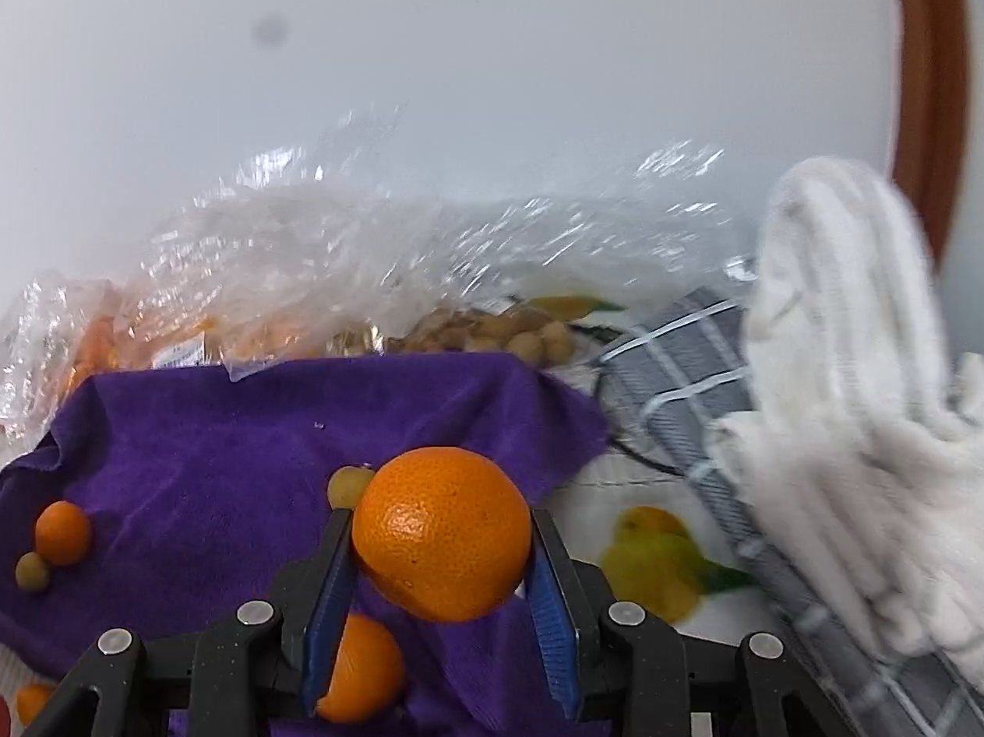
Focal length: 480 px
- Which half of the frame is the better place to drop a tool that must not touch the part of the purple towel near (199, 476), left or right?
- right
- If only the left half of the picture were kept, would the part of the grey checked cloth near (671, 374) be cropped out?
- yes
